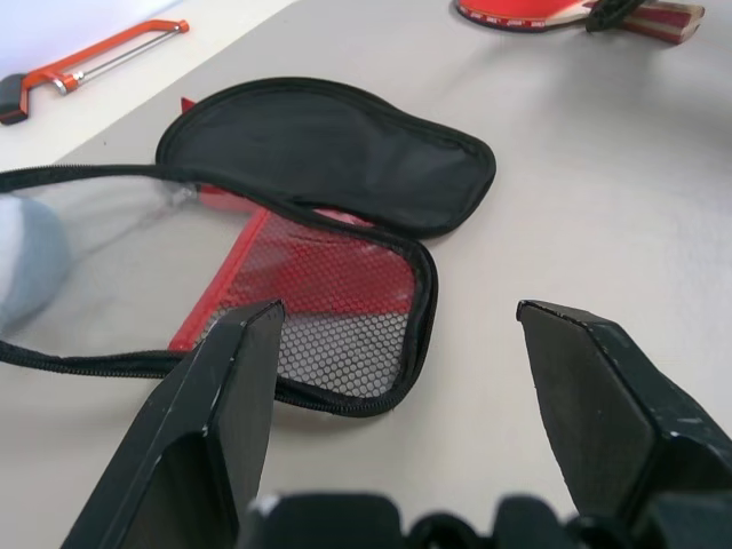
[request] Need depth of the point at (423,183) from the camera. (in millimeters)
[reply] Around 308 millimeters
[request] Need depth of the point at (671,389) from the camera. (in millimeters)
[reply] Around 65 millimeters
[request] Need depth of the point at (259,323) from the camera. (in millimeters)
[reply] Around 84 millimeters
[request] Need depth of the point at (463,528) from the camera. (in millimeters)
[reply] Around 55 millimeters
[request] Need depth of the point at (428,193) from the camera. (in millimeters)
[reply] Around 300 millimeters
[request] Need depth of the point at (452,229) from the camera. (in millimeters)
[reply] Around 276 millimeters
